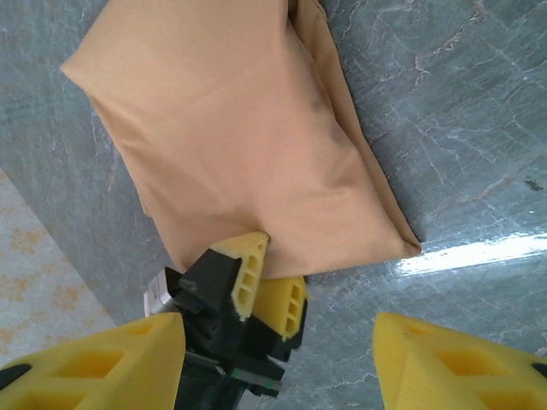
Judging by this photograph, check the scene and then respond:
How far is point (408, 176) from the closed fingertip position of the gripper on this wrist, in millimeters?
126

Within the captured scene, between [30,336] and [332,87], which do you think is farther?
[30,336]

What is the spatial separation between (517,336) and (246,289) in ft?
0.528

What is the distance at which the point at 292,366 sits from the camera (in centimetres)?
34.8

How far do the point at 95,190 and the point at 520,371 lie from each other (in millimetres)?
472

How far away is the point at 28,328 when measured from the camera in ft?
2.081

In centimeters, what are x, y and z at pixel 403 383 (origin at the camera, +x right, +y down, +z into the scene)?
(2.8, 4.0, 7.3)

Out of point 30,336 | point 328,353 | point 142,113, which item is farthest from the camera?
point 30,336

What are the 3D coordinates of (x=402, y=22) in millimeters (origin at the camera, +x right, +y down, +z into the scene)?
(58, -83, 153)

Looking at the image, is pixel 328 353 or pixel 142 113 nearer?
pixel 142 113

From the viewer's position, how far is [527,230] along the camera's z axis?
162 mm

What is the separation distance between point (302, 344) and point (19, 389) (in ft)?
0.951

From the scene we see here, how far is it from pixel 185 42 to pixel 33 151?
0.439 metres

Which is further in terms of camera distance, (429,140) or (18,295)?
(18,295)

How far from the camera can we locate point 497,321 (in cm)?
19.2

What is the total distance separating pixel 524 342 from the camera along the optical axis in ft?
0.618

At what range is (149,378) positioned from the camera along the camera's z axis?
7.0 centimetres

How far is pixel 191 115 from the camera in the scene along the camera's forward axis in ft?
0.757

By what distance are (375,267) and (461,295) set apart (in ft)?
0.173

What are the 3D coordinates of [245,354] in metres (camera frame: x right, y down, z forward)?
(-0.021, 0.100, 0.219)

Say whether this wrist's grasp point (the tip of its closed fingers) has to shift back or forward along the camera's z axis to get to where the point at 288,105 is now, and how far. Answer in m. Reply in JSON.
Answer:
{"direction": "forward", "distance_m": 0.091}

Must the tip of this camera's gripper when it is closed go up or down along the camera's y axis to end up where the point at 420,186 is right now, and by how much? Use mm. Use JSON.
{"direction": "up", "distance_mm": 44}

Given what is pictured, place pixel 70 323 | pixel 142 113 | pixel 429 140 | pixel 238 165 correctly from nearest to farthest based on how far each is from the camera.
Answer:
pixel 429 140
pixel 238 165
pixel 142 113
pixel 70 323

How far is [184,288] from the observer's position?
227 millimetres

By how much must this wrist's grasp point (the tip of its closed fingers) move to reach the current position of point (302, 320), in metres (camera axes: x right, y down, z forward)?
(0.019, 0.055, 0.161)

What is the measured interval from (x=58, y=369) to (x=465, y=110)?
17.5cm

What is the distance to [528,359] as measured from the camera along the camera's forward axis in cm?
6.5
